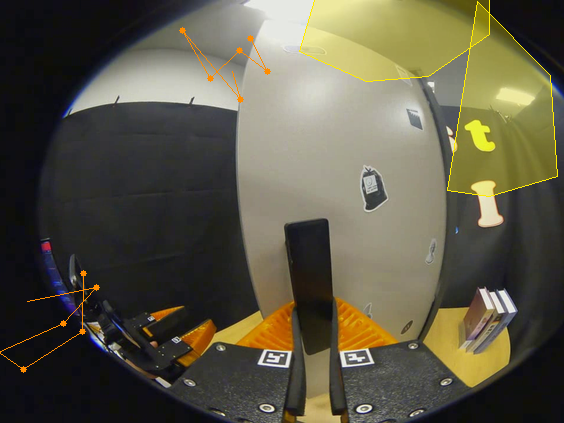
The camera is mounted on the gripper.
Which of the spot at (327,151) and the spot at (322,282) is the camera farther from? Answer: spot at (327,151)
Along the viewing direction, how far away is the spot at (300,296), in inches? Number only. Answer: 4.5
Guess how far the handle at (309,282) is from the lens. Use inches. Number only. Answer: 4.6
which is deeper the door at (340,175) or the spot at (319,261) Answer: door at (340,175)
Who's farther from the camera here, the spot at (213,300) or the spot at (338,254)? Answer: spot at (213,300)
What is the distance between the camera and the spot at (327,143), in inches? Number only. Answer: 5.7
